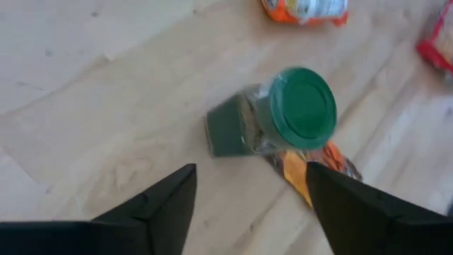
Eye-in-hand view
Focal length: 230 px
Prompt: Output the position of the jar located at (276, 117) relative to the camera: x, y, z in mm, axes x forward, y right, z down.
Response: (110, 23, -6)

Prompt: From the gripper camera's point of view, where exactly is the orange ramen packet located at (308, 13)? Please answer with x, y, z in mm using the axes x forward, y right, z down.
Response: (242, 86, -124)

